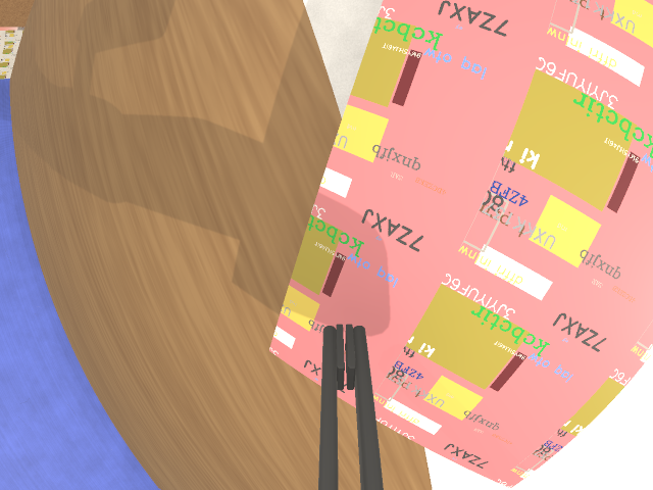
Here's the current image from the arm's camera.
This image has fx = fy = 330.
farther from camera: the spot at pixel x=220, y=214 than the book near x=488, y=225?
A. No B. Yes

B

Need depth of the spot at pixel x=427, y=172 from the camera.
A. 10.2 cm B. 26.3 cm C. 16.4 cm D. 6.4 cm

A

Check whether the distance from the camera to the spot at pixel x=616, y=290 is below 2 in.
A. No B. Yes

A

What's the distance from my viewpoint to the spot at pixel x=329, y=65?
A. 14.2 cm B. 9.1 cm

A

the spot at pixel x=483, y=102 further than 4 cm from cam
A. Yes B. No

A

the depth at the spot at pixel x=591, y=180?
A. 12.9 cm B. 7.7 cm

B

